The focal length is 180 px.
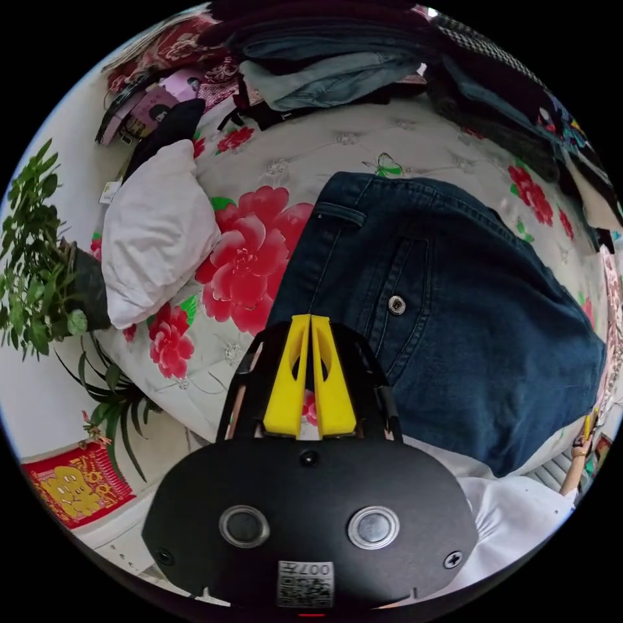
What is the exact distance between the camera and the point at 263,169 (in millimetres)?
229

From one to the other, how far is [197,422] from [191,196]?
1.154ft

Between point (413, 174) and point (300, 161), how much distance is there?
0.551 feet

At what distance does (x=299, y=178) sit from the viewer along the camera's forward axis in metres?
0.217

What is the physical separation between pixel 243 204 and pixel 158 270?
15.7cm

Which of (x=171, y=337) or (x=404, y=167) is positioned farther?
(x=171, y=337)

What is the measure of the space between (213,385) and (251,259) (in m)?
0.192

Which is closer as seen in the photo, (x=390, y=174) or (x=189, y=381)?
(x=390, y=174)

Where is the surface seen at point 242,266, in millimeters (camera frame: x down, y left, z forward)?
(-68, 96, 233)

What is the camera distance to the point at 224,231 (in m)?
0.239

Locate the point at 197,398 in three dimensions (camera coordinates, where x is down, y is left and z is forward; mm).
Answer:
(133, 188, 246)

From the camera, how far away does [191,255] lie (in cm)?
21.0

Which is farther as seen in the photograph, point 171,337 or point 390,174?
point 171,337

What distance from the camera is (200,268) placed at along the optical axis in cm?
24.9

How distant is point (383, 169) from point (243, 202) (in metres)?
0.210

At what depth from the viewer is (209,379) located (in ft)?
0.795

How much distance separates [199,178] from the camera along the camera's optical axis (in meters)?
0.257

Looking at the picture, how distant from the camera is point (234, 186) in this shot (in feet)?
0.782

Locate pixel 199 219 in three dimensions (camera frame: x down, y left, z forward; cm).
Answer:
(-12.9, 15.1, 19.5)

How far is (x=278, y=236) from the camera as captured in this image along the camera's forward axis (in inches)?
8.74

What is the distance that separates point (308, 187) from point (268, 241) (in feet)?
0.311
